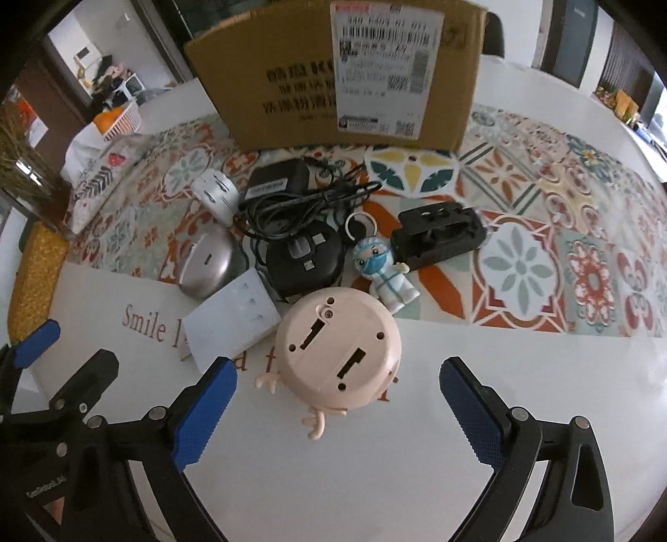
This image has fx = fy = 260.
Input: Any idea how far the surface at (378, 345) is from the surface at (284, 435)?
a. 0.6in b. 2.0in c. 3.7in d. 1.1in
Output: c
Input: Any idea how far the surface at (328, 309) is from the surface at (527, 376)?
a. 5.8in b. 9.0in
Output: a
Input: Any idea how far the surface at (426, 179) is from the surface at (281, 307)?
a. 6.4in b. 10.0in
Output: a
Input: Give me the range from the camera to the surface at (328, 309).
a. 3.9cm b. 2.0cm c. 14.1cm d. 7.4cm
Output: c
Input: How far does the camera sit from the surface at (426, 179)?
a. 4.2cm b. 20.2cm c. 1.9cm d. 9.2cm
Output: b
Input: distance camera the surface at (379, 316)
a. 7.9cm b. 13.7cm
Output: b
